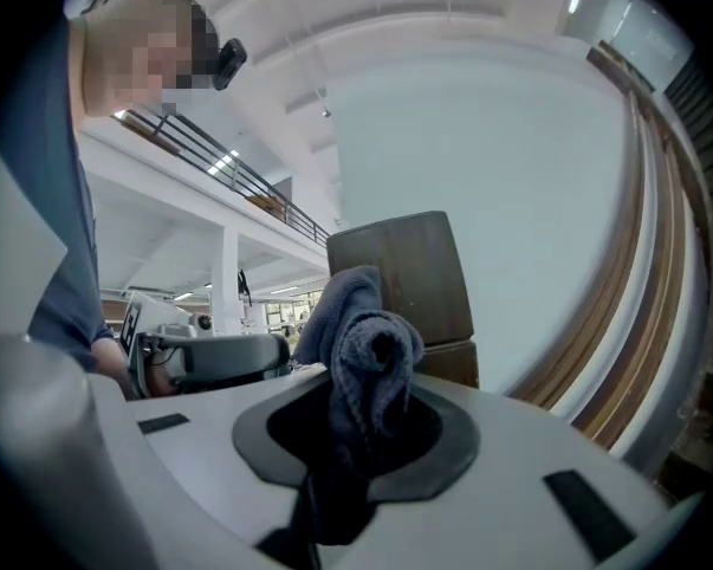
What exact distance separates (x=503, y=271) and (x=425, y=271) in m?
0.22

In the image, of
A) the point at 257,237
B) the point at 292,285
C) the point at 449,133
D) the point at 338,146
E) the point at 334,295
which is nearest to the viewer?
the point at 334,295

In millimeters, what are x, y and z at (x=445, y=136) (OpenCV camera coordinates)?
(208, -356, 324)

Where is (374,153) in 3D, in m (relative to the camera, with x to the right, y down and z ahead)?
(0.040, -0.317, 0.370)

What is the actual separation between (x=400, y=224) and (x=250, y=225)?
2.75 meters

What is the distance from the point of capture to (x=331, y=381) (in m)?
0.09

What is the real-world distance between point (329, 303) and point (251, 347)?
6.6 centimetres

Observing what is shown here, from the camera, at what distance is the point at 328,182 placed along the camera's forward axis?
541.3 centimetres

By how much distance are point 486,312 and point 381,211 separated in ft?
0.94

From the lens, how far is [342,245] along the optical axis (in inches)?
8.39

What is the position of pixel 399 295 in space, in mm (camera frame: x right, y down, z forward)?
(46, 11, 191)

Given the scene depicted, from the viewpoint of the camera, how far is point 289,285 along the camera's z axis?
453.7 cm

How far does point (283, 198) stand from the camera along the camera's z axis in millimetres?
3365

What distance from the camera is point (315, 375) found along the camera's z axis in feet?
0.31

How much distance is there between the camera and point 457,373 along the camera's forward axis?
0.16 m

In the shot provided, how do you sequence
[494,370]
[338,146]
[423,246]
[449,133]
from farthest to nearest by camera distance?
[338,146] → [449,133] → [494,370] → [423,246]

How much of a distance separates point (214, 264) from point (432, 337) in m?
2.47

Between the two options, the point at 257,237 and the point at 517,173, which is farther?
the point at 257,237

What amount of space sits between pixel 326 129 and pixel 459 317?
17.901 feet

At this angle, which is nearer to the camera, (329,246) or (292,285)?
(329,246)

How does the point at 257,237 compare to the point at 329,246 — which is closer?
the point at 329,246

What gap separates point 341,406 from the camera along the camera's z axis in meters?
0.08

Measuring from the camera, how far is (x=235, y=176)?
7.343 ft
